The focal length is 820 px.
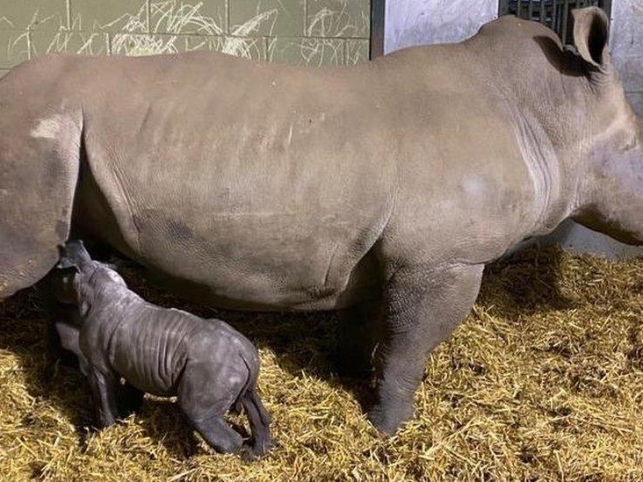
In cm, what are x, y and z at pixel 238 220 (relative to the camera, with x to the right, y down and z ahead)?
(-32, -8, 310)

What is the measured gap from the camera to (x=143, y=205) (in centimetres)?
312

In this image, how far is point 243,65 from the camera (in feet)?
10.9

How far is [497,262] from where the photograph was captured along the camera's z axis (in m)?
5.42

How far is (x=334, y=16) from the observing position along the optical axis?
17.4 ft

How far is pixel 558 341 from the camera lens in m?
4.24

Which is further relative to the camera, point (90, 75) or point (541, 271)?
point (541, 271)

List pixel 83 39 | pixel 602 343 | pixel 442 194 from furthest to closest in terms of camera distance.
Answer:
pixel 83 39 → pixel 602 343 → pixel 442 194

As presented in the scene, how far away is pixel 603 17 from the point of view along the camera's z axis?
3.22 m

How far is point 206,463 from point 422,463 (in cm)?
81

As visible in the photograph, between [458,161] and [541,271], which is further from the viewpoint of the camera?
[541,271]

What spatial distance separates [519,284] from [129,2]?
299 cm

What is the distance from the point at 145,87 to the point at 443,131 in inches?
46.2

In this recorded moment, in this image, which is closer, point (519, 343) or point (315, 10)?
point (519, 343)

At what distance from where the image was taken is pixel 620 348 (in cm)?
414

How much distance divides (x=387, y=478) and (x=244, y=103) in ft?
5.00

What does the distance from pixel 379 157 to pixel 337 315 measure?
1530 mm

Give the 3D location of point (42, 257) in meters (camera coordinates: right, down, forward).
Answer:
(-1.08, 0.06, 3.15)

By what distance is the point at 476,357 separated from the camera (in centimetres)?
392

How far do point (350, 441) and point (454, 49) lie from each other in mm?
1686

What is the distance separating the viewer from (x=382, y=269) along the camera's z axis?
126 inches

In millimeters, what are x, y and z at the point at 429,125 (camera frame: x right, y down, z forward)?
(418, -451, 3172)

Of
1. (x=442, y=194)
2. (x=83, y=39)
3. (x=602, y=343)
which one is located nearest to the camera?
(x=442, y=194)
